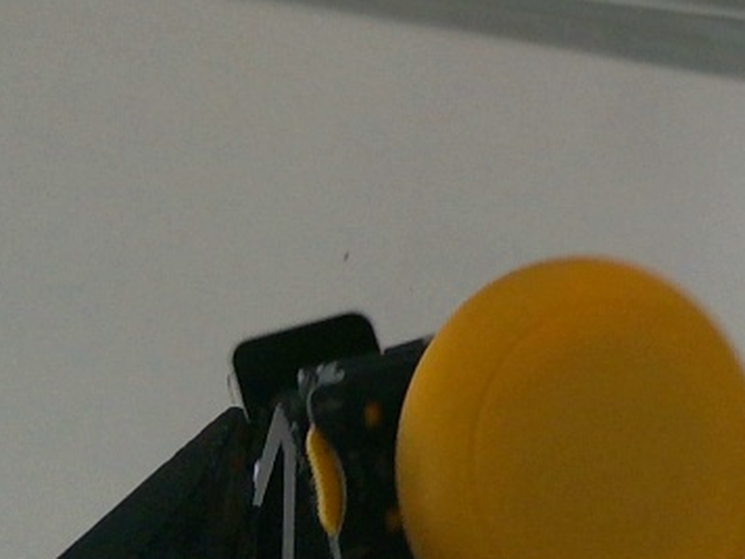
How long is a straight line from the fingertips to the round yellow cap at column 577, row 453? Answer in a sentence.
The round yellow cap at column 577, row 453 sits 0.021 m from the gripper's fingertips.

